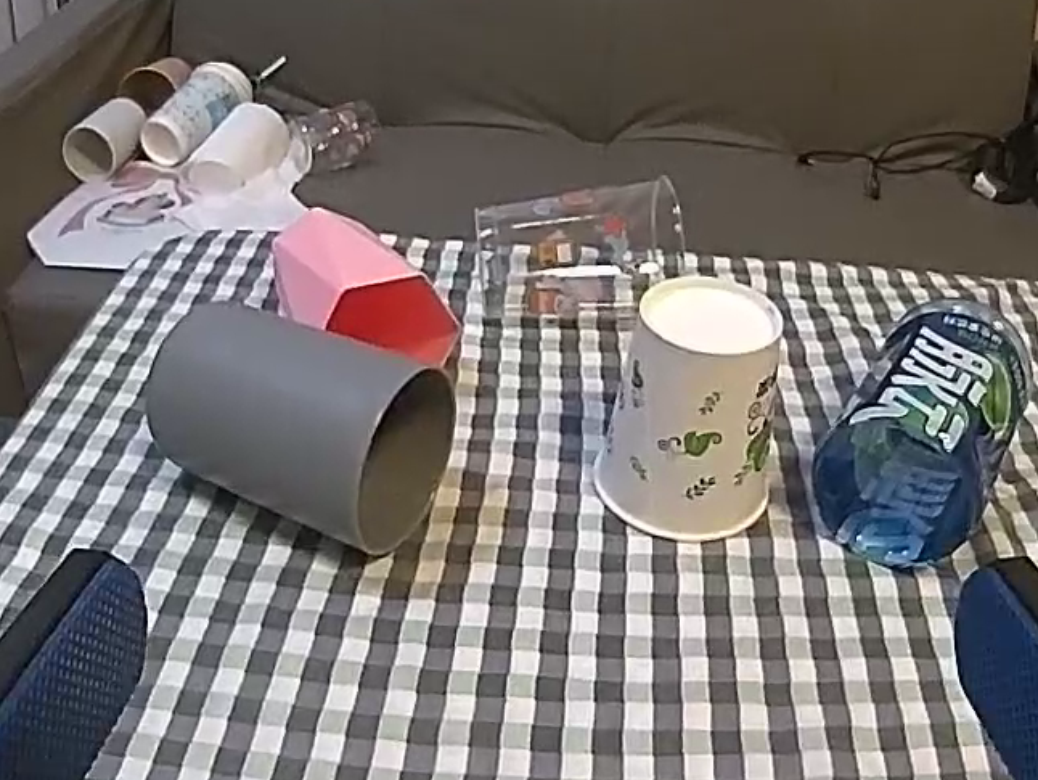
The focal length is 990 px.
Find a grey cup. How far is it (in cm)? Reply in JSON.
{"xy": [330, 431], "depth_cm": 31.9}
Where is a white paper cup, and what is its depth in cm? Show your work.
Position in the image: (686, 460)
Edges: (668, 538), (734, 283)
Size in the image = √((734 − 668)² + (538 − 283)²) = 263 px
Physical size ≈ 10.0 cm
Distance from the camera = focal length × physical size ÷ size in the image = 990 × 10.0 ÷ 263 = 37.6 cm
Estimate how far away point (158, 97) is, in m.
1.165
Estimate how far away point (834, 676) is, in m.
0.311
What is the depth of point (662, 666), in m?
0.313
